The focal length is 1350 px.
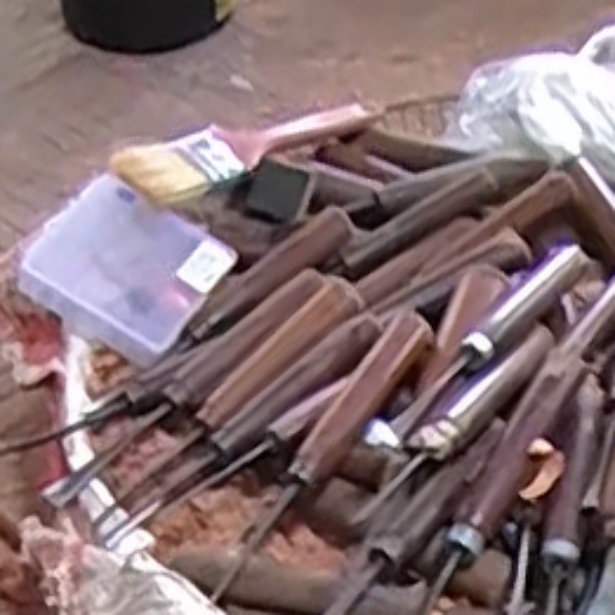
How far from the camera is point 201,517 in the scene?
0.62 meters

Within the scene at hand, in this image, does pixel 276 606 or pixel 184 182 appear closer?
pixel 276 606

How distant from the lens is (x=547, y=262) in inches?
27.16

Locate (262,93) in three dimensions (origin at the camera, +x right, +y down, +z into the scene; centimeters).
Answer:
(-3.4, -16.2, 104.9)

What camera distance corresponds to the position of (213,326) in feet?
2.31

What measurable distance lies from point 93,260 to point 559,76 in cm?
30.6

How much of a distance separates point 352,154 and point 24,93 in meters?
0.33

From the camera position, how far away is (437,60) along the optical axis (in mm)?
1056

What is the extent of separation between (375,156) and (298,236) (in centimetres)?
13.4

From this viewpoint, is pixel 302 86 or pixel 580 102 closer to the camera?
pixel 580 102

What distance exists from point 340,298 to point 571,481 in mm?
161

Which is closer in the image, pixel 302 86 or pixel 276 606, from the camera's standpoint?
pixel 276 606

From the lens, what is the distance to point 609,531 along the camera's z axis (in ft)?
1.84

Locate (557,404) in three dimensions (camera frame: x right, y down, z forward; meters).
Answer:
(0.113, 0.044, 0.610)

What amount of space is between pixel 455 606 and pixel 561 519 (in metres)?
0.06

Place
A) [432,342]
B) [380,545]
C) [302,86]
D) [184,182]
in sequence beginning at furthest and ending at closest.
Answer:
[302,86], [184,182], [432,342], [380,545]

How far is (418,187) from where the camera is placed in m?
0.77

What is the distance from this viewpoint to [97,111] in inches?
40.34

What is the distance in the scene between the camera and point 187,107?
1.03 m

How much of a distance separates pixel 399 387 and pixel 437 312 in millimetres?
55

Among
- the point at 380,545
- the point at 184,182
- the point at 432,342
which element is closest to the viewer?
the point at 380,545

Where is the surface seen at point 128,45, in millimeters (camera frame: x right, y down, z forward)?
(-138, -200, 1067)

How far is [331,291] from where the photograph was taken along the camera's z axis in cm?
69.2
